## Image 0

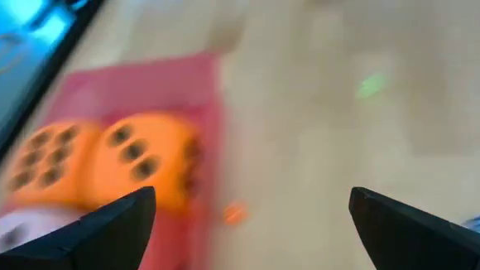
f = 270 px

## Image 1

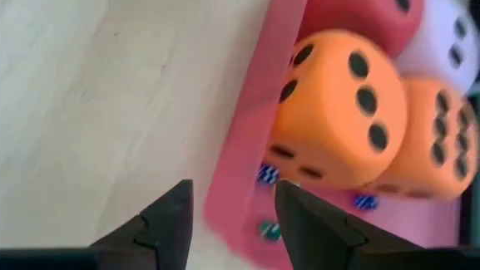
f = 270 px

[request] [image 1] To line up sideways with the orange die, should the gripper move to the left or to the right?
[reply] right
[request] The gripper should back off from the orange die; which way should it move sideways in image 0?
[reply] right
